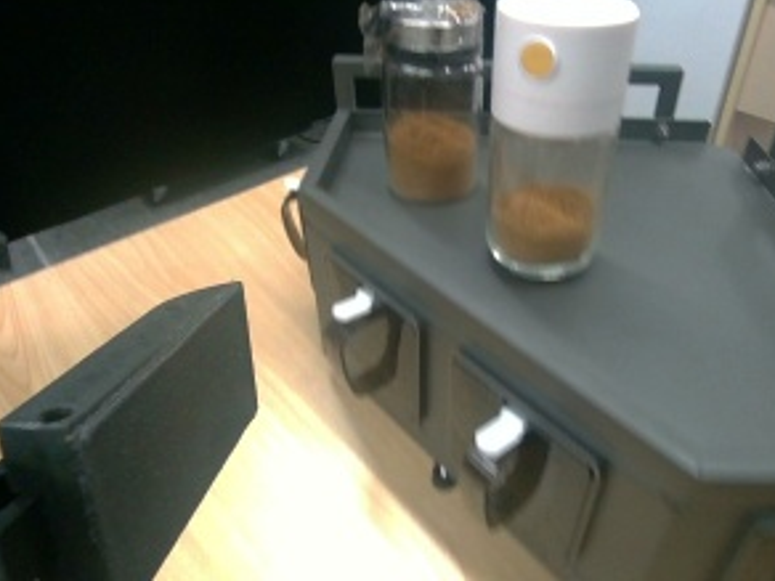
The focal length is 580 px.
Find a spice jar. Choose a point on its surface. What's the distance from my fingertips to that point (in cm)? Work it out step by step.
Where the fingertips would meet: at (519, 296), depth ≈ 11.2 cm
Spice jar: at (563, 27), depth ≈ 23.3 cm
Forward = object depth − fingertip depth = 23.3 − 11.2 = 12.1 cm
Right of the fingertips ≈ 2.8 cm
Down from the fingertips ≈ -10.2 cm
Total distance = √(forward² + right² + down²) = √(12.1² + 2.8² + (-10.2)²) = 16.1 cm
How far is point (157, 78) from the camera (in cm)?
143.7
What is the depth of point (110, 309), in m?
0.462
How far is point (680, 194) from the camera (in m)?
0.400
